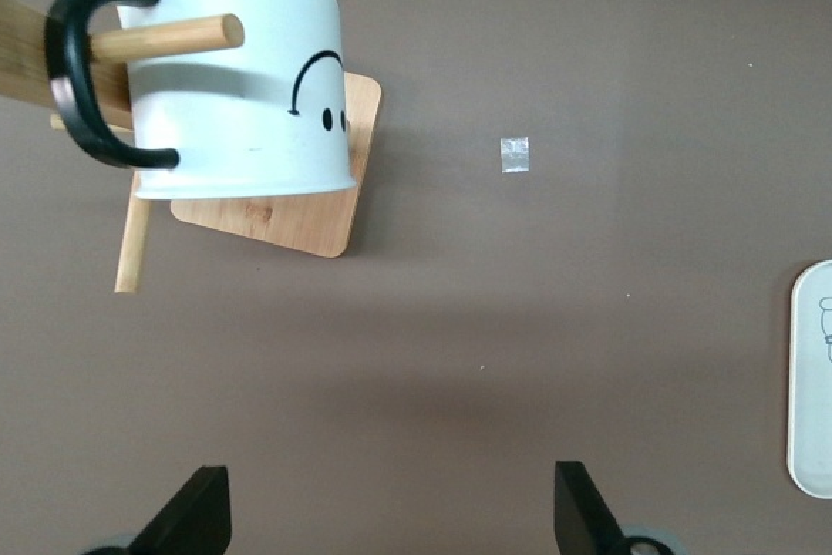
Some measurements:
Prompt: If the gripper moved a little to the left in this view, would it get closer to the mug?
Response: Yes

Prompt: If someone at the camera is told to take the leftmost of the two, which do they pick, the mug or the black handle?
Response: The black handle

